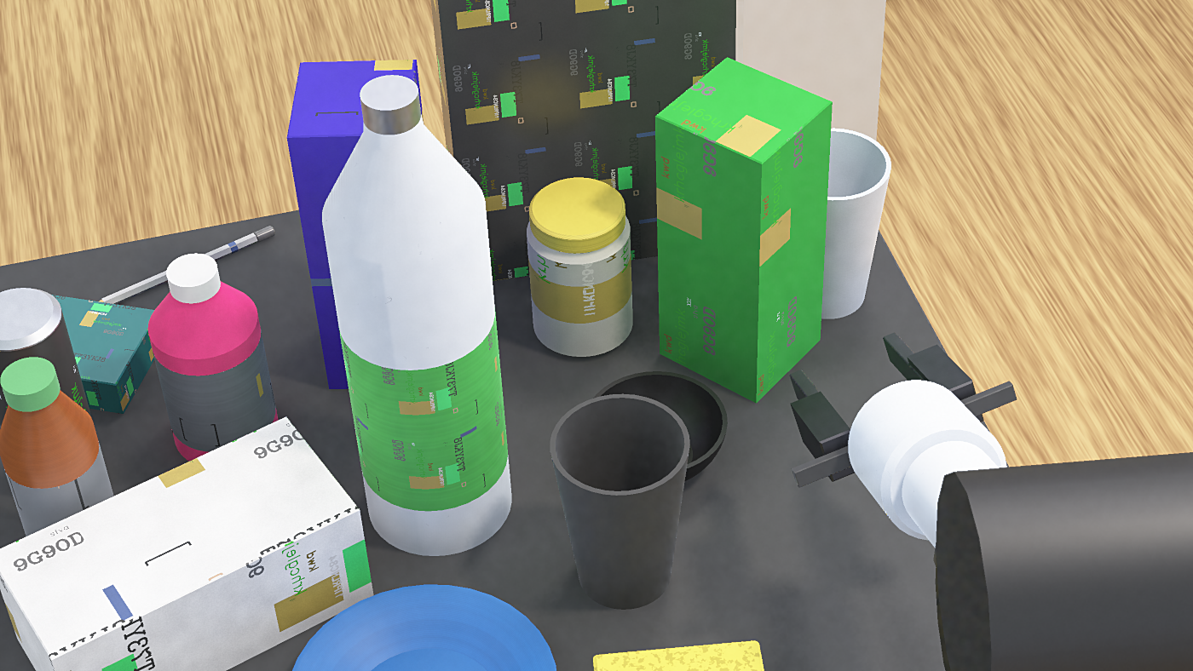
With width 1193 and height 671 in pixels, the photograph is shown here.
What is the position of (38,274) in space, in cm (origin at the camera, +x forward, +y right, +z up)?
(148.3, -38.4, 4.2)

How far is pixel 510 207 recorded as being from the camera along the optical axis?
1420 mm

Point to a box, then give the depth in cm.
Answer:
(192, 564), 118.5 cm

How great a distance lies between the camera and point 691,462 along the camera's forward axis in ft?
4.22

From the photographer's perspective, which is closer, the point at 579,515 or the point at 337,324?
the point at 579,515

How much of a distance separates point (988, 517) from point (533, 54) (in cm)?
72.4

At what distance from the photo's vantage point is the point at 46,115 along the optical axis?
284.1 cm

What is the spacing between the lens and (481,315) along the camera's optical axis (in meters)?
1.18

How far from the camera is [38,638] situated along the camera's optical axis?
1151 millimetres

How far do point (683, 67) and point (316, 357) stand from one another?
0.31 meters

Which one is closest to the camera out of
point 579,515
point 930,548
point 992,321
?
point 579,515

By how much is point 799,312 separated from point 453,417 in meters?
0.27

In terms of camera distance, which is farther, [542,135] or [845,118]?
[845,118]

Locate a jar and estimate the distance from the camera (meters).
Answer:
(579, 267), 1.343 meters

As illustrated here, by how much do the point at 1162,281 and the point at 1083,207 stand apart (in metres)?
0.15

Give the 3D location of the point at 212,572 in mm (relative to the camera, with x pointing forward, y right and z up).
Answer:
(1180, -210, -130)

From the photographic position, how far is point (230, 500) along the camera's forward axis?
3.998ft

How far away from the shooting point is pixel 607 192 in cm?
136.1

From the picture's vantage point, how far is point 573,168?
4.618ft
